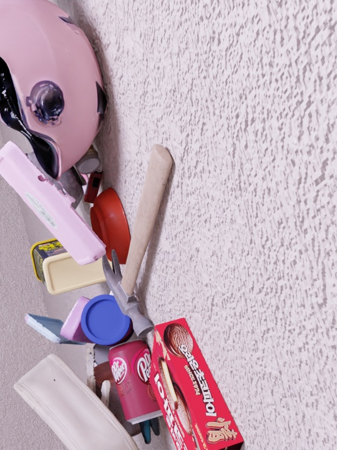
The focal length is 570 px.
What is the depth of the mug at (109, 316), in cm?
88.7
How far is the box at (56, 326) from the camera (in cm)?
100.7
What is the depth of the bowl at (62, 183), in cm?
107.0
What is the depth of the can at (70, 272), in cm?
97.8
